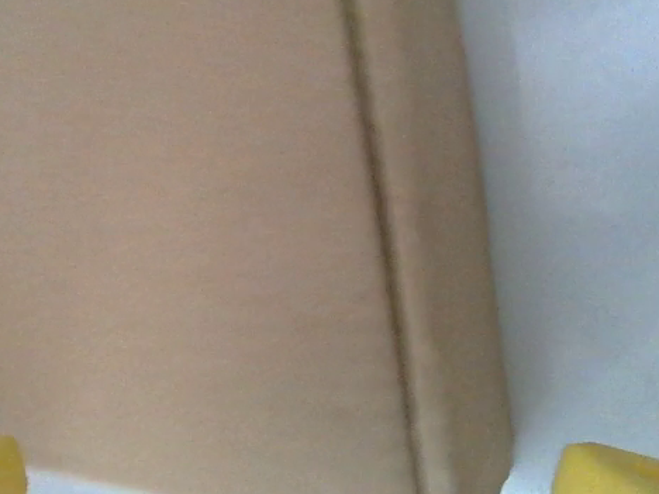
Operator: Compute the depth of the surface at [313, 80] in camera coordinates. Use meters.
Robot: 0.110 m
Operator: Compute the depth of the surface at [599, 10] in camera coordinates. Use meters.
Robot: 0.130 m
Operator: Compute the depth of the surface at [154, 251] in camera coordinates. Use meters.
Robot: 0.140 m
Operator: Compute the depth of the surface at [0, 100] in camera coordinates. Use meters.
Robot: 0.164 m
Operator: Compute the depth of the surface at [444, 379] in camera coordinates. Use meters.
Robot: 0.112 m
